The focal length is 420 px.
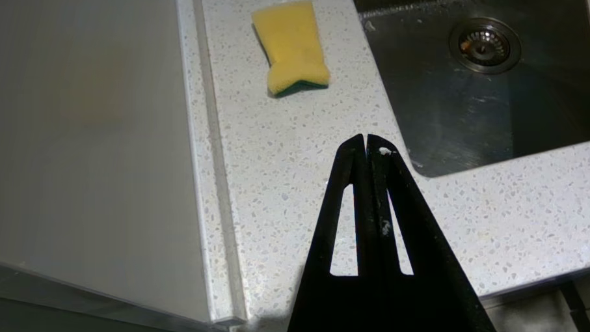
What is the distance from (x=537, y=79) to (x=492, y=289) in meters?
0.468

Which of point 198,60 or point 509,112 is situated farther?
point 509,112

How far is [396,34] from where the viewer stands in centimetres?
68.1

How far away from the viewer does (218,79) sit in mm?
401

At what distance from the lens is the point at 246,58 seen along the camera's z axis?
16.08 inches

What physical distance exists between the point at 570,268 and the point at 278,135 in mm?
256

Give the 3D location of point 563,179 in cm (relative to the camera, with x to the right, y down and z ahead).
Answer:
(22.2, 1.2, 33.1)

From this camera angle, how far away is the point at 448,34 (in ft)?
2.246

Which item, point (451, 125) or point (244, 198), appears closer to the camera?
point (244, 198)

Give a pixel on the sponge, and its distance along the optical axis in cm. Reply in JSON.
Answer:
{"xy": [291, 45], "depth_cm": 38.7}

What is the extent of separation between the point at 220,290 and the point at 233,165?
0.375 feet

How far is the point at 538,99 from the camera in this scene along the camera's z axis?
24.32 inches

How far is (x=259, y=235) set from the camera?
1.094 feet

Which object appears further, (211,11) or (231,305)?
(211,11)

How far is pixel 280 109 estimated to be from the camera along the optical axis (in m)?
0.382

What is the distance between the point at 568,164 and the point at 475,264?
0.123m

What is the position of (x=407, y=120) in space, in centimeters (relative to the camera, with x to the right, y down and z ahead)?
(16.5, -6.6, 61.0)

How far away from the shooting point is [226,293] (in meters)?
0.282
